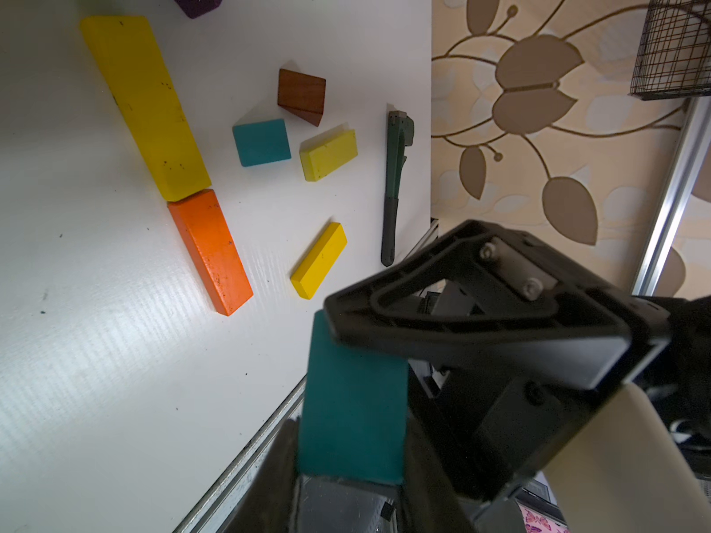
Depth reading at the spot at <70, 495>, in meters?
0.174
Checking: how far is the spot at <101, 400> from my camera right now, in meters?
0.180
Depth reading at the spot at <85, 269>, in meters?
0.164
